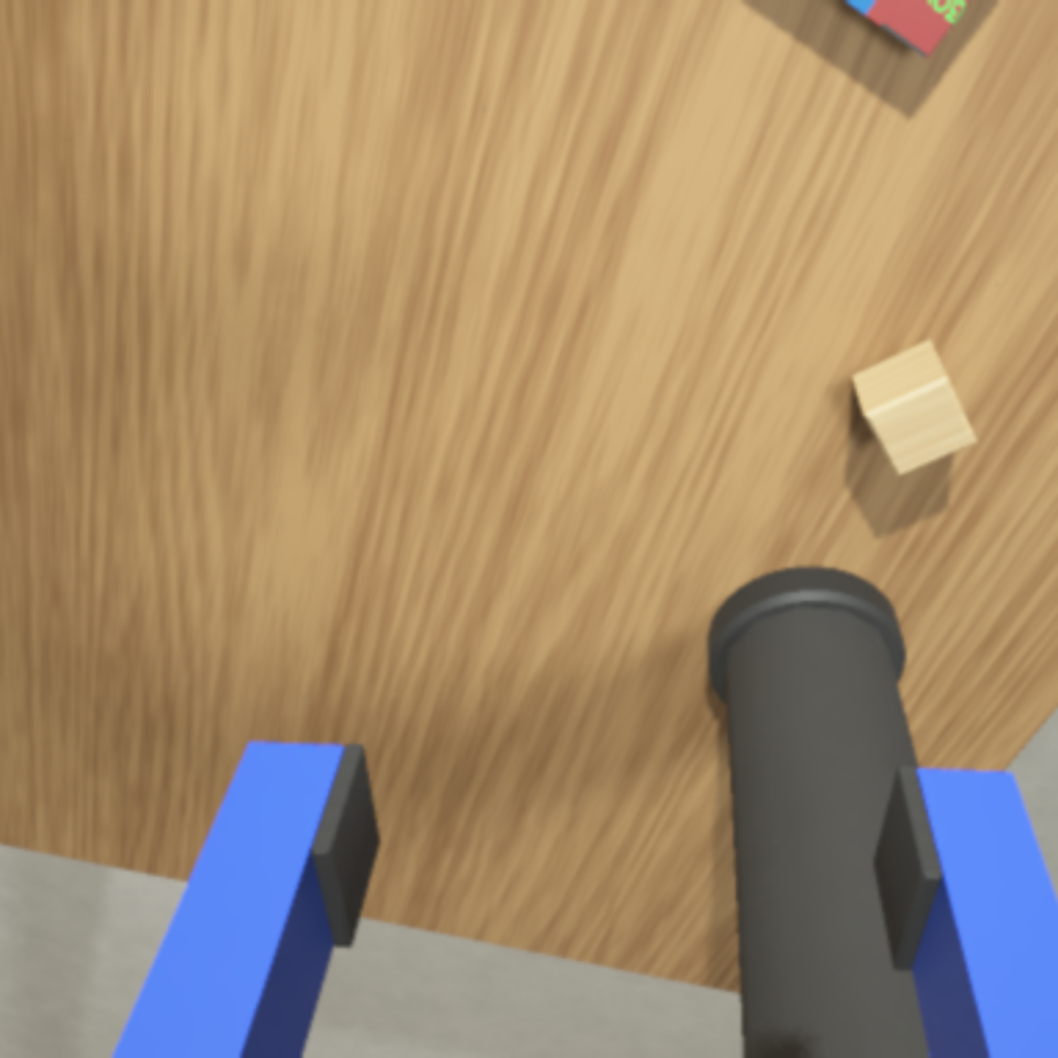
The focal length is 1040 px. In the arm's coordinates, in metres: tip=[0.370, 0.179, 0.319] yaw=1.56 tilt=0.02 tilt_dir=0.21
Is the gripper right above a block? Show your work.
Block: pixel (913, 409)
Where the gripper would land: (650, 112)
Error right in the picture: about 0.099 m
Error up in the picture: about -0.092 m
Picture right, in the arm's axes = (cos(yaw), sin(yaw)) = (cos(1.56), sin(1.56)) = (0.011, 1.000)
Picture up, in the arm's axes = (-sin(yaw), cos(yaw)) = (-1.000, 0.011)
Move = error right * picture right + error up * picture up = 0.099 * (0.011, 1.000) + (-0.092) * (-1.000, 0.011) = (0.093, 0.098) m
New position = tip + move = (0.370, 0.179) + (0.093, 0.098) = (0.463, 0.277) m
Length of the move = sqrt(0.093^2 + 0.098^2) = 0.135 m
Lined up (within 0.02 m)? 0.135 >= 0.02, so no
